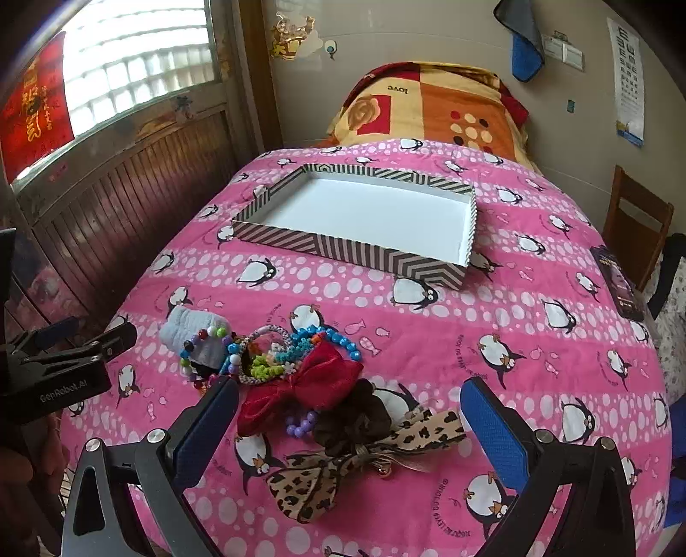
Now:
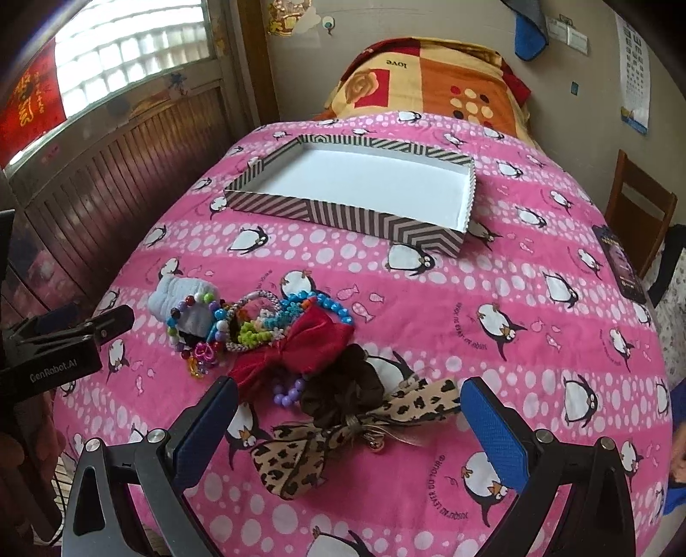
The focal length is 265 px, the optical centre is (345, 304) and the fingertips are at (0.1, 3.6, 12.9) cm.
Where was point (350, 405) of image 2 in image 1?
[359, 436]
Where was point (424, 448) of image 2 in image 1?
[429, 473]
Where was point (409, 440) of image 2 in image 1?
[415, 466]
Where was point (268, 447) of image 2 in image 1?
[282, 474]
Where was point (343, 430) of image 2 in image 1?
[353, 458]
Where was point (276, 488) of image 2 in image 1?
[293, 513]
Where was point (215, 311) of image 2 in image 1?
[228, 346]
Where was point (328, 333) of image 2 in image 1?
[338, 369]
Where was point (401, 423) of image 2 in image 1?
[408, 451]
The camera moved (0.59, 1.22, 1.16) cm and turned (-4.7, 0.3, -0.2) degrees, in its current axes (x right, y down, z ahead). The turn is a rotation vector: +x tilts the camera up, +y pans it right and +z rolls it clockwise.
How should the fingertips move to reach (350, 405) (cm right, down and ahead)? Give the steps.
In image 1: (359, 436)
Lens distortion: small
Without the rotation = (359, 436) rotated by (4.7, -0.3, 0.2) degrees = (357, 410)
Disparity in x = 357 - 350 = 7 px, too small to triangulate
Depth ≈ 16.7 cm
Right of the camera ≈ 0.3 cm
Down from the camera ≈ 6.8 cm
From the fingertips = (right, down, depth) - fingertips = (0.3, 6.8, 16.7) - (0.1, 3.6, 12.9) = (0.2, 3.2, 3.8) cm
Is that point where the fingertips would close? no
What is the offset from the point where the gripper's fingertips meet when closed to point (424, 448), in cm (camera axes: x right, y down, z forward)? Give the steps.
In image 1: (429, 473)
Lens distortion: too large to triangulate
Depth ≈ 16.1 cm
Right of the camera ≈ 5.6 cm
Down from the camera ≈ 10.2 cm
From the fingertips = (right, down, depth) - fingertips = (5.6, 10.2, 16.1) - (0.1, 3.6, 12.9) = (5.5, 6.6, 3.2) cm
Is that point where the fingertips would close? no
